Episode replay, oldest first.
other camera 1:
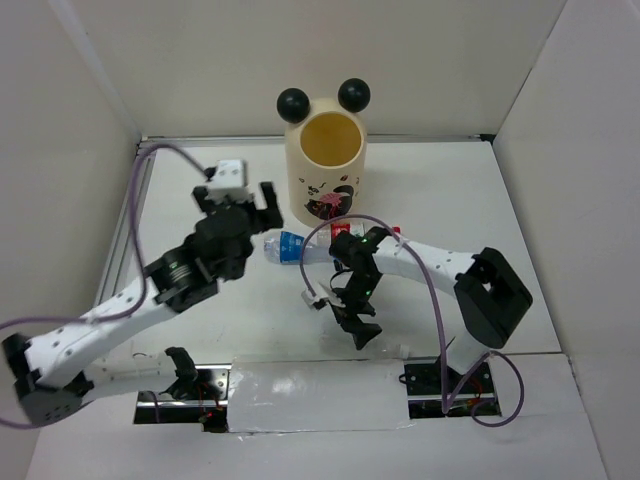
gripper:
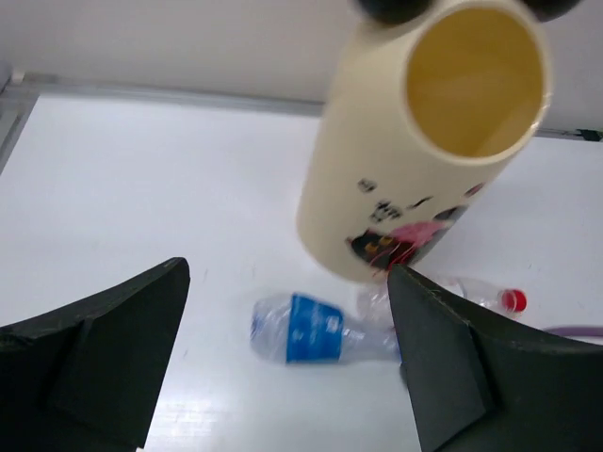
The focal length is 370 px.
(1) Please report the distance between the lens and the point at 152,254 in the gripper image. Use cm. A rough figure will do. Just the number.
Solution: 50
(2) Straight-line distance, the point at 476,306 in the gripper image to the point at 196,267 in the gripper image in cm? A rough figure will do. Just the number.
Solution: 44
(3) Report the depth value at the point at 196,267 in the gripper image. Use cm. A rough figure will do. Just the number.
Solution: 50
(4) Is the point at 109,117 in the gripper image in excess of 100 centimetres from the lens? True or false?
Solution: False
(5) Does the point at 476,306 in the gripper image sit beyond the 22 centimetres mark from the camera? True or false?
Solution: False
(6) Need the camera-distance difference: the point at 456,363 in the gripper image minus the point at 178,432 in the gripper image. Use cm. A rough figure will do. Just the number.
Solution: -31
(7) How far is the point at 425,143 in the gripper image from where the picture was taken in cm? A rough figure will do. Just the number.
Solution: 30
